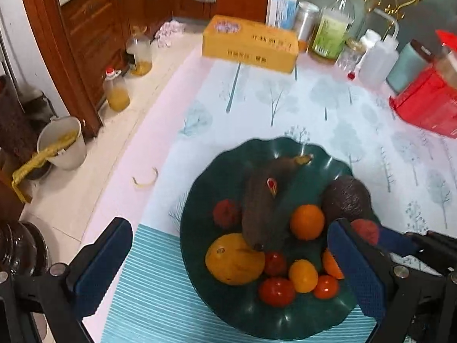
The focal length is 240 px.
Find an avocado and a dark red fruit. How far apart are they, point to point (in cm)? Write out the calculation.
Avocado: pixel (346, 198), depth ≈ 22.6 cm
Dark red fruit: pixel (225, 213), depth ≈ 23.5 cm
Difference in the image plane ≈ 13.0 cm
Depth difference = 23.5 − 22.6 = 0.9 cm
Straight-line distance = √(difference in the image plane² + depth difference²) = √(13.0² + 0.9²) = 13.0 cm
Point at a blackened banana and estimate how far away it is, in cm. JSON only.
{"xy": [265, 196], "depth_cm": 22.0}
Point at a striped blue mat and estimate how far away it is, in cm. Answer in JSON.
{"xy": [160, 327], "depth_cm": 18.6}
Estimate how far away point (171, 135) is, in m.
0.32
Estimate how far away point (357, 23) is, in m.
0.46
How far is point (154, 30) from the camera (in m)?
1.59
